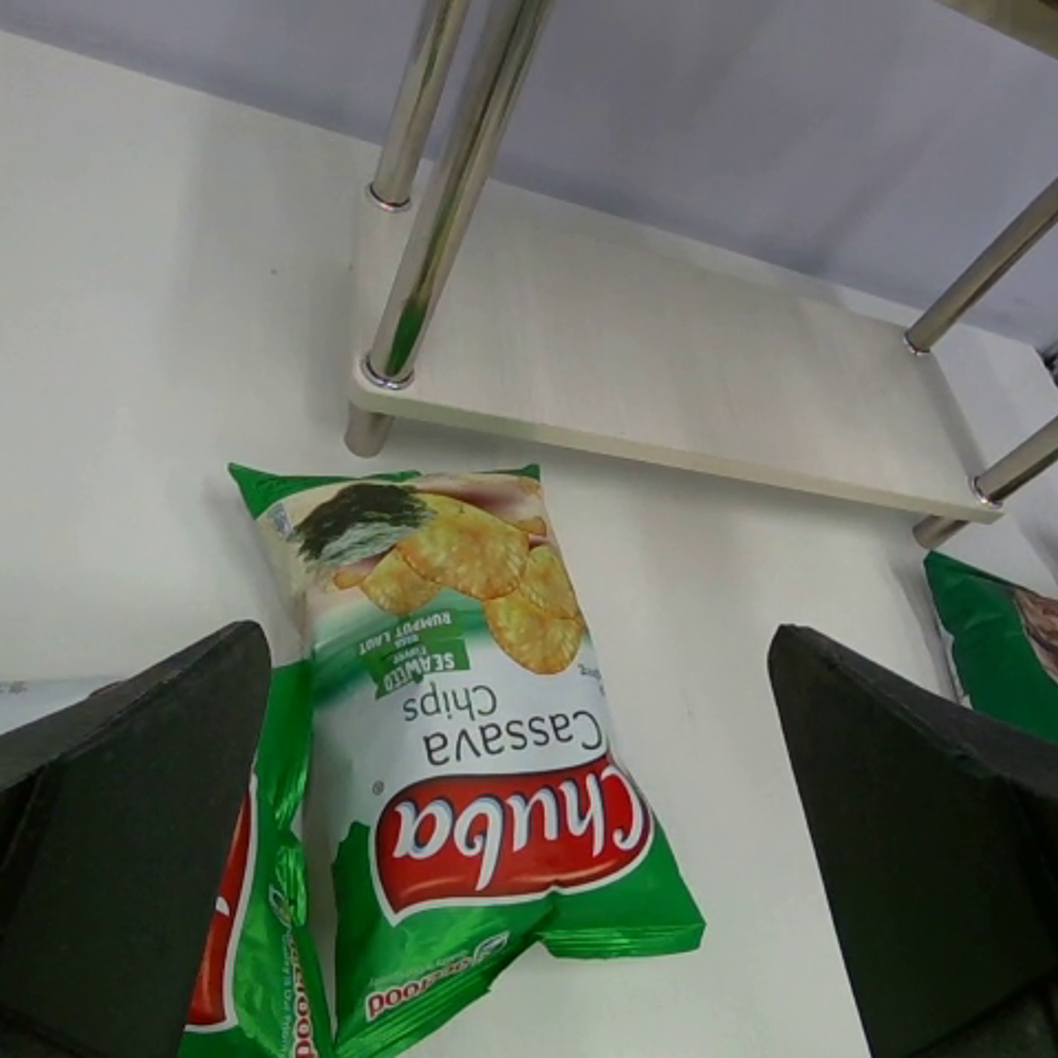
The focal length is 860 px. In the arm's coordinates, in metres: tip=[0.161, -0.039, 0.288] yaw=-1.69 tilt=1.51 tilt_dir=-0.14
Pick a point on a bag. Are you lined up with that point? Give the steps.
Bag: at (486, 825)
Going straight down, the gripper lands at: (302, 926)
Error right in the picture: about 0.064 m
Error up in the picture: about 0.040 m
Picture right, in the arm's axes = (cos(yaw), sin(yaw)) = (cos(-1.69), sin(-1.69)) = (-0.119, -0.993)
Picture up, in the arm's axes = (-sin(yaw), cos(yaw)) = (0.993, -0.119)
Move = error right * picture right + error up * picture up = 0.064 * (-0.119, -0.993) + 0.040 * (0.993, -0.119) = (0.032, -0.068) m
Goal = tip + move = (0.161, -0.039) + (0.032, -0.068) = (0.193, -0.107) m
Length of the move = sqrt(0.032^2 + (-0.068)^2) = 0.075 m
Lined up (within 0.02 m)? 0.075 >= 0.02, so no
